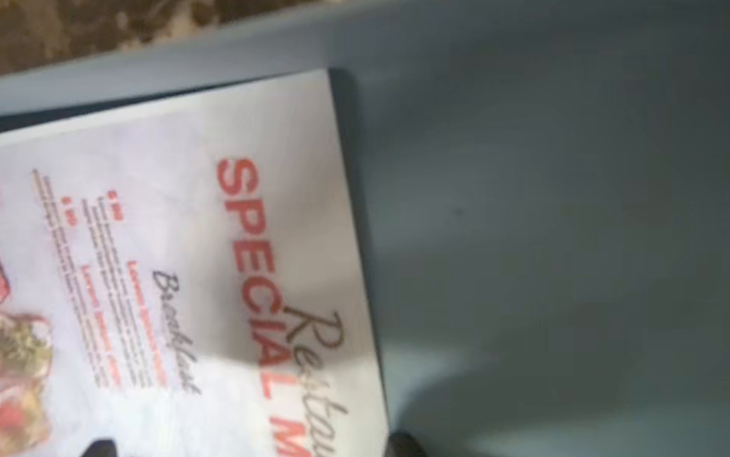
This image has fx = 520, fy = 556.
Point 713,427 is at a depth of 84 millimeters.
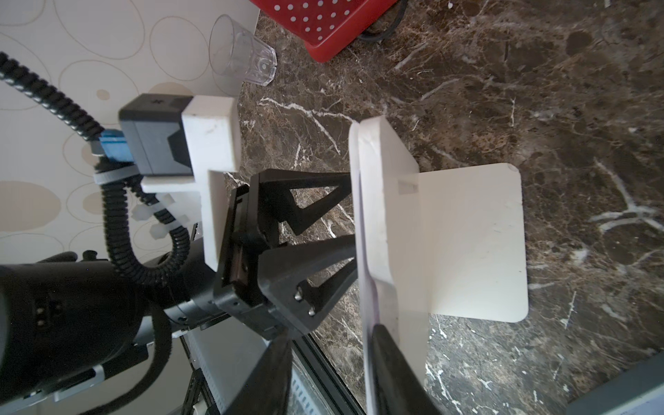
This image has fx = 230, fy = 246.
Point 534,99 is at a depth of 214 millimeters.
